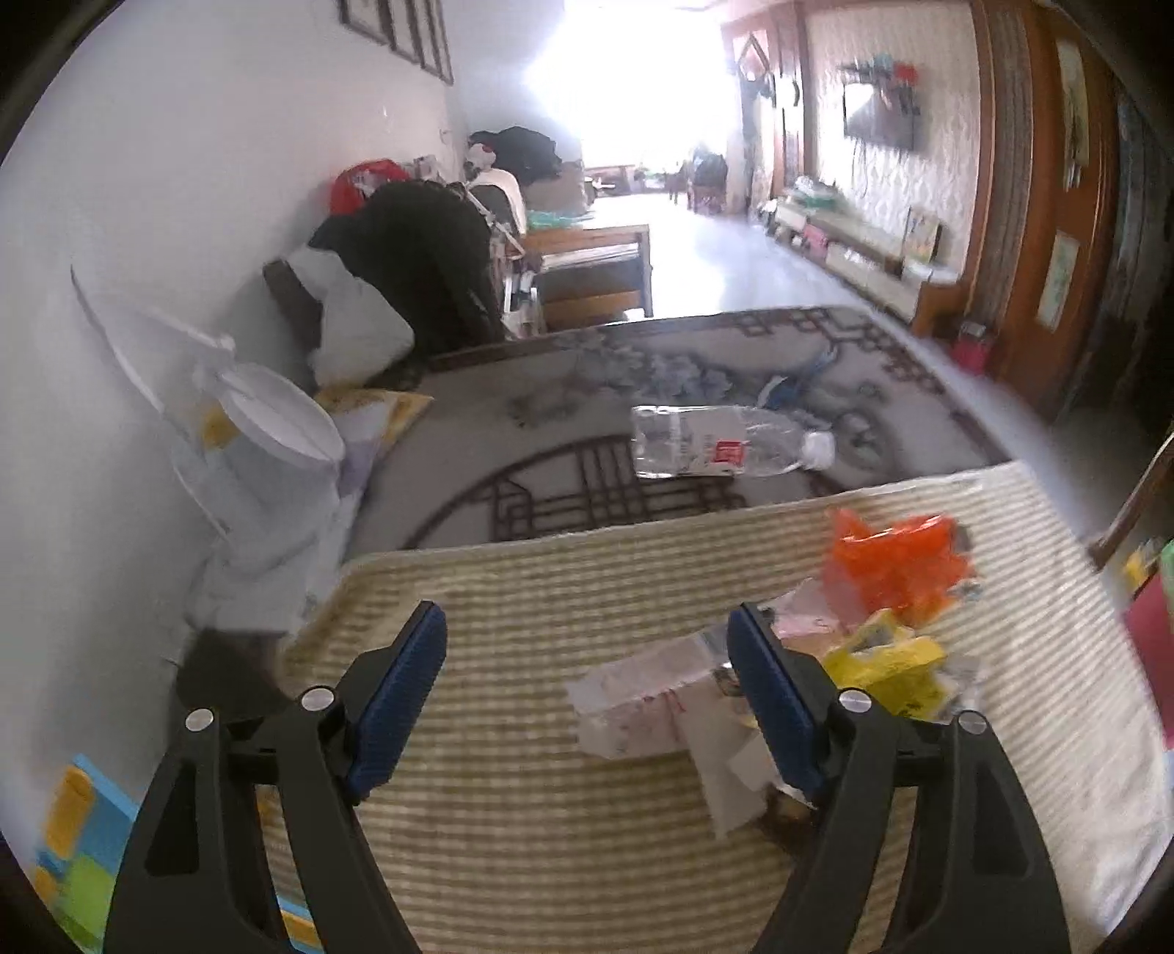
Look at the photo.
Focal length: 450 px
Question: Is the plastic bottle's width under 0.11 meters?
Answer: yes

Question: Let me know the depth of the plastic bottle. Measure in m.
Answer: 0.328 meters

